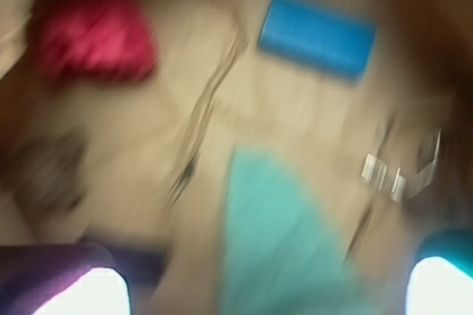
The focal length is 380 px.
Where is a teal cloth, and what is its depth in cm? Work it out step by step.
Position in the image: (290, 288)
Edge pixels: (224, 260), (352, 268)
Apparent span = √((352 - 224)² + (268 - 260)²) = 128 px
Real span ≈ 7.4 cm
Depth = focal length × real span / apparent span = 380 × 7.4 / 128 = 22.0 cm
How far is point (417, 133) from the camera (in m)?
0.232
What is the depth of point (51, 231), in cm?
19.7
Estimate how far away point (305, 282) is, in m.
0.211
